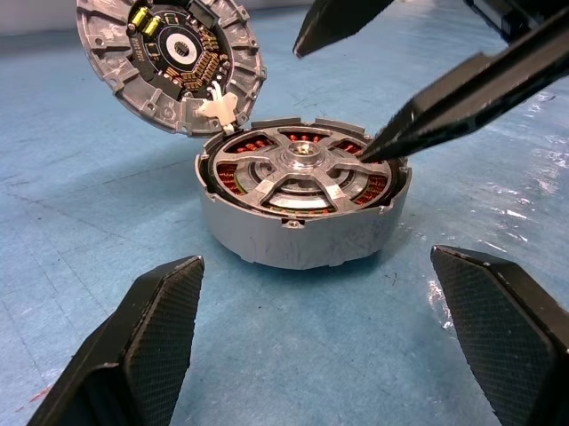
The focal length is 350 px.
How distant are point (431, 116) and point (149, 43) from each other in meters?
0.129

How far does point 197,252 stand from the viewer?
153 mm

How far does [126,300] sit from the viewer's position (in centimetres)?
7.7

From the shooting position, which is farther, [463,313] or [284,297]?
[284,297]

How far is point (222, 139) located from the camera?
17.2 cm

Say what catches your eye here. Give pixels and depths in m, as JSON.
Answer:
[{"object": "blue bench", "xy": [80, 222], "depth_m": 0.166}, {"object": "lid", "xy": [170, 62], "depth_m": 0.165}, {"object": "housing", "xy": [302, 234], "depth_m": 0.122}, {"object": "rotor", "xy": [300, 173], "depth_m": 0.148}]

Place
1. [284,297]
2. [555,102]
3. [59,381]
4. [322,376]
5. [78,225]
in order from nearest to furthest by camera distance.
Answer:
[59,381], [322,376], [284,297], [78,225], [555,102]

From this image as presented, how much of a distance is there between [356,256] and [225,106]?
9.8cm

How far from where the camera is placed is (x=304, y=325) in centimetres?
12.5

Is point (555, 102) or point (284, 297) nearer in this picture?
point (284, 297)

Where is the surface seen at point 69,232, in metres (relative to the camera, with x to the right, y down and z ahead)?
(-0.100, 0.008, 0.161)

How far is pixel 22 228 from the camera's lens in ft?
0.530

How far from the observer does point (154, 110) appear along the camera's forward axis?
0.151 m

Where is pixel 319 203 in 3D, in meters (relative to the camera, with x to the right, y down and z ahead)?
(0.013, -0.004, 0.138)

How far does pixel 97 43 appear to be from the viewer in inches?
5.57

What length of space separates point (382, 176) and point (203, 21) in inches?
4.65

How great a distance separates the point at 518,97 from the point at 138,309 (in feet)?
0.371

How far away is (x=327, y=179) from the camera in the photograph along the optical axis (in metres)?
0.145
